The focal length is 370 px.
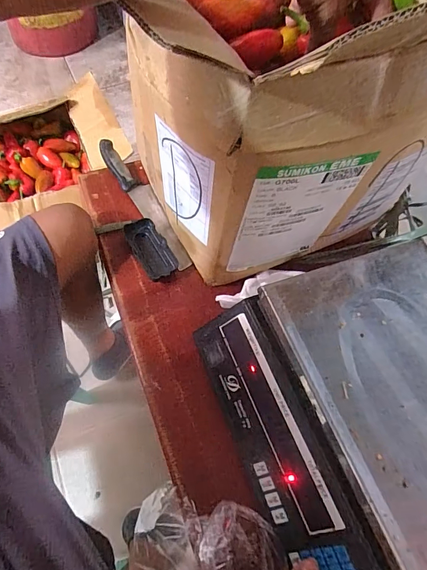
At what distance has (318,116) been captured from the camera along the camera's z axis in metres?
0.34

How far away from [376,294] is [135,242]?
35.3 cm

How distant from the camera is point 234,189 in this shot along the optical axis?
40.3cm

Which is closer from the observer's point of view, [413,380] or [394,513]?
[394,513]

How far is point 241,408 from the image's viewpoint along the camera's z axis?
0.46 m

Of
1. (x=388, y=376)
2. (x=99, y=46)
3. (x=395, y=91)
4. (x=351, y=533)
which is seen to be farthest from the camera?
(x=99, y=46)

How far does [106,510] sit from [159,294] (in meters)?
0.56

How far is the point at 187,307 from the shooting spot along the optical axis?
0.56 m

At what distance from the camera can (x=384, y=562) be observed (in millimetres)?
361

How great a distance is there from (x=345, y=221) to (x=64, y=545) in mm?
508

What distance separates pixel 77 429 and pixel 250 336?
24.14 inches

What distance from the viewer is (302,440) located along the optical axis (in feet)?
1.37

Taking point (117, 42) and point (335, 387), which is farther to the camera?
point (117, 42)

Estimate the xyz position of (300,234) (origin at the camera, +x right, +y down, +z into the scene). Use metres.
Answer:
(0.110, -0.068, 0.510)

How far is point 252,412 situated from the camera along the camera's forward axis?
458 mm

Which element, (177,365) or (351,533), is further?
(177,365)

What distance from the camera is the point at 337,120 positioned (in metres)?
0.34

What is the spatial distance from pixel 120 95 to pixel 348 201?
53.52 inches

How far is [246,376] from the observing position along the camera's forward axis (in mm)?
465

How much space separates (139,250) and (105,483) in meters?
0.57

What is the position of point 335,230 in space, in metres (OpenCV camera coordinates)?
(0.166, -0.078, 0.547)

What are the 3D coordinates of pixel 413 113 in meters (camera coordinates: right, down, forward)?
(0.184, -0.163, 0.373)

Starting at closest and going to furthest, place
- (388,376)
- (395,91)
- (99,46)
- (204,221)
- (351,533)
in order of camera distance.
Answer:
1. (395,91)
2. (351,533)
3. (388,376)
4. (204,221)
5. (99,46)
